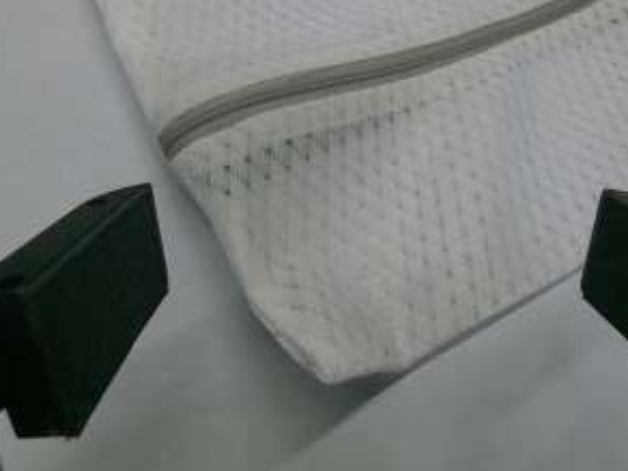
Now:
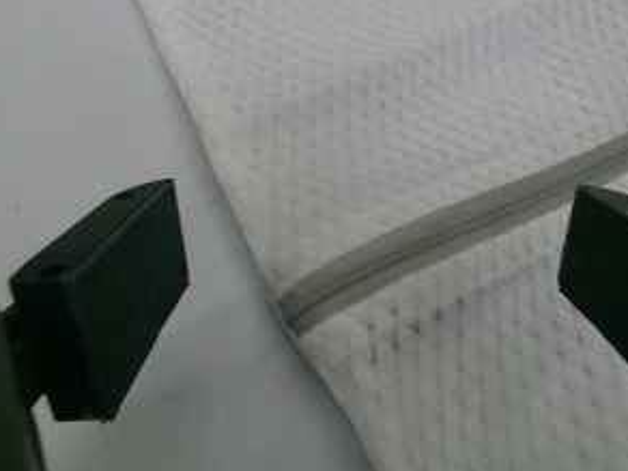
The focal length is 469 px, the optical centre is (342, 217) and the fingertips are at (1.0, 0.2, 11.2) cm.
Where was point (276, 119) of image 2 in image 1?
[172, 11]
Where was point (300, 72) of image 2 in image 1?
out of view
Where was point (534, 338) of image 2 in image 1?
[377, 171]
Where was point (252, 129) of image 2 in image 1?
[150, 18]
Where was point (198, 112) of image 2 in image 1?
[104, 2]
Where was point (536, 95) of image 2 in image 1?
[403, 2]
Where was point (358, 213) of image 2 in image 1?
[229, 72]
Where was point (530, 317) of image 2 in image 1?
[373, 155]
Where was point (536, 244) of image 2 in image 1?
[383, 102]
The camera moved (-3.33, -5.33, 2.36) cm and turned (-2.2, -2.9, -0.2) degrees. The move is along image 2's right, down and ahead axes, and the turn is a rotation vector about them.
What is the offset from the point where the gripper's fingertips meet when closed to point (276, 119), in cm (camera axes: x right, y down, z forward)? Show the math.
Match in image 1: (172, 11)
Lens distortion: small
With the camera's turn undone = (172, 11) rotated by (2.2, 2.9, 0.2) degrees = (196, -8)
Parallax in y = -8 - 119 = -127 px
Pixels from centre = -8 - 217 = -225 px
Depth = (focal length * move down - pixels from centre * move ahead) / parallax = (469 * (-5.33) - (-225) * 2.36) / (-127) = (-2499.77 - (-531)) / (-127) = -1968.77 / (-127) = 15.5 cm
Right of the camera = (x - centre x) * depth / focal length = (276 - 342) * 15.5 / 469 = -2.2 cm
Down from the camera = (y - centre y) * depth / focal length = (119 - 217) * 15.5 / 469 = -3.2 cm
From the fingertips = (right, down, depth) - fingertips = (-2.2, -3.2, 15.5) - (1.0, 0.2, 11.2) = (-3.2, -3.4, 4.3) cm
Would closing now pinch that exact spot? no
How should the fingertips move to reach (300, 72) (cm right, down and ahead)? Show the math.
Match in image 1: out of view, so can't triangulate
Estimated depth ~ 16.4 cm
Right of the camera = (x - centre x) * depth / focal length = (300 - 342) * 16.4 / 469 = -1.5 cm
Down from the camera = (y - centre y) * depth / focal length = (72 - 217) * 16.4 / 469 = -5.1 cm
From the fingertips = (right, down, depth) - fingertips = (-1.5, -5.1, 16.4) - (1.0, 0.2, 11.2) = (-2.5, -5.3, 5.2) cm
Would closing now pinch that exact spot? no
